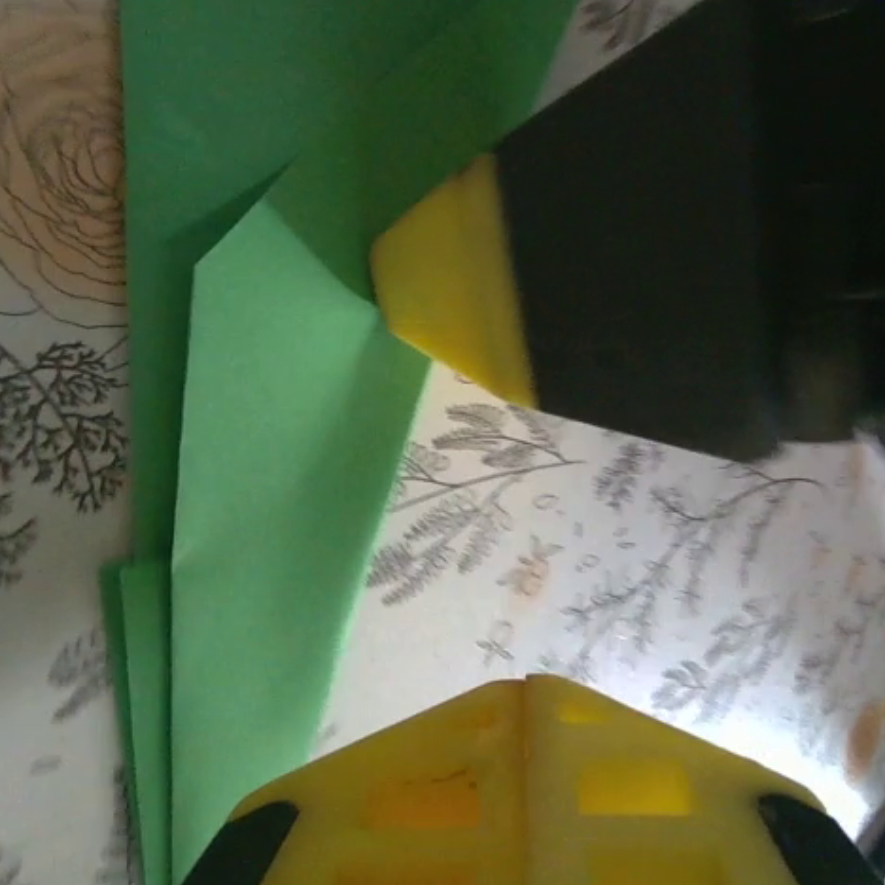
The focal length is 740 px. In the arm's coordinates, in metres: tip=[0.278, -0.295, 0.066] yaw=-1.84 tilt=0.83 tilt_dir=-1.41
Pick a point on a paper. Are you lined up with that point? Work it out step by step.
Paper: at (261, 520)
Spot straight below the gripper: (327, 618)
Error right in the picture: about -0.012 m
Error up in the picture: about 0.020 m
Picture right, in the arm's axes = (cos(yaw), sin(yaw)) = (cos(-1.84), sin(-1.84)) = (-0.266, -0.964)
Picture up, in the arm's axes = (-sin(yaw), cos(yaw)) = (0.964, -0.266)
Move = error right * picture right + error up * picture up = -0.012 * (-0.266, -0.964) + 0.020 * (0.964, -0.266) = (0.022, 0.006) m
New position = tip + move = (0.278, -0.295) + (0.022, 0.006) = (0.300, -0.289) m
Distance to move = sqrt(0.022^2 + 0.006^2) = 0.023 m
Lined up (within 0.02 m)? 0.023 >= 0.02, so no
